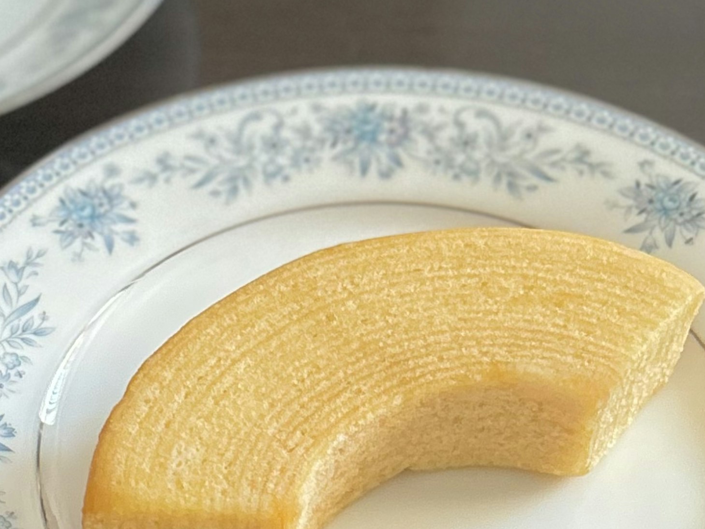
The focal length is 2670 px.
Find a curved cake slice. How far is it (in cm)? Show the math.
Pixel: (370, 396)
Endpoints: (85, 507), (682, 273)
Size in pixels = sqrt((682 - 85)^2 + (507 - 273)^2) = 641 px
True size ≈ 10.2 cm
Distance from the camera = focal length * true size / size in pixels = 2670 * 10.2 / 641 = 42.5 cm
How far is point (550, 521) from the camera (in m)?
0.43
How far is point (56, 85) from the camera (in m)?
0.49
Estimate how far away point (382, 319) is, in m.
0.43
